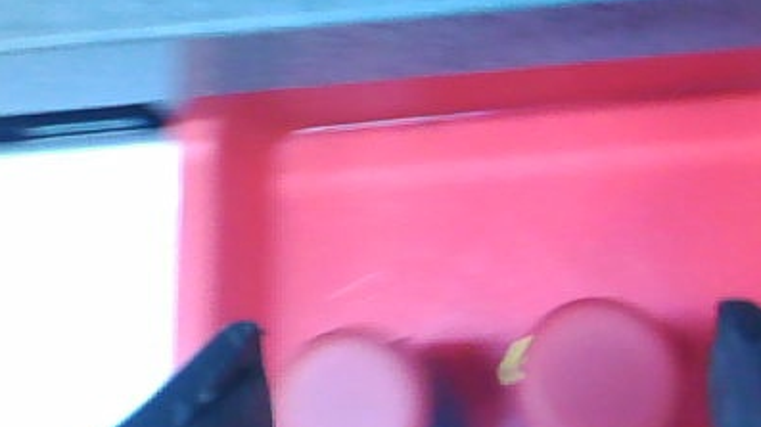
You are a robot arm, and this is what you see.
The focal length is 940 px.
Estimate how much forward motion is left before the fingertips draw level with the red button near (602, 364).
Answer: Approx. 8.3 cm.
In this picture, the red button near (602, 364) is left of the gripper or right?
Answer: Right.
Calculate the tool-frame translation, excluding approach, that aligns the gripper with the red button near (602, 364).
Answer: Right: 2.6 cm, down: 5.5 cm.
